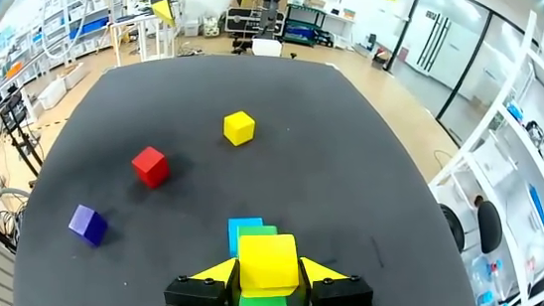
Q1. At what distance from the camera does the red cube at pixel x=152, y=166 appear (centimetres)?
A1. 19.7 centimetres

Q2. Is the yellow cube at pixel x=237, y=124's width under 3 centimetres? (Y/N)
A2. N

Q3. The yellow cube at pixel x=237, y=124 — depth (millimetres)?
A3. 258 millimetres

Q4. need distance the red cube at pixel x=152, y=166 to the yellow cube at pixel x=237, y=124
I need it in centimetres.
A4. 11.8 centimetres

